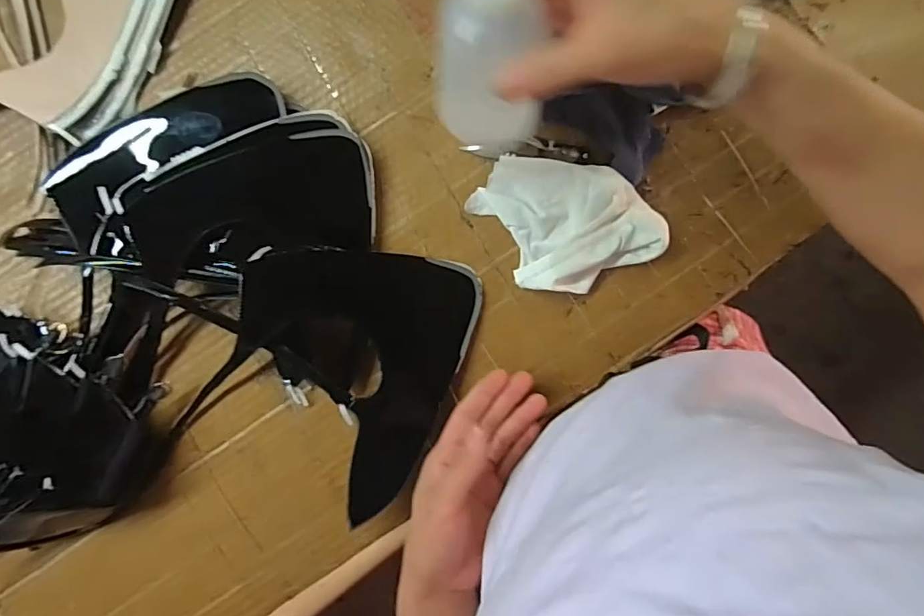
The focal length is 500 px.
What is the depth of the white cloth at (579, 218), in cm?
40.1
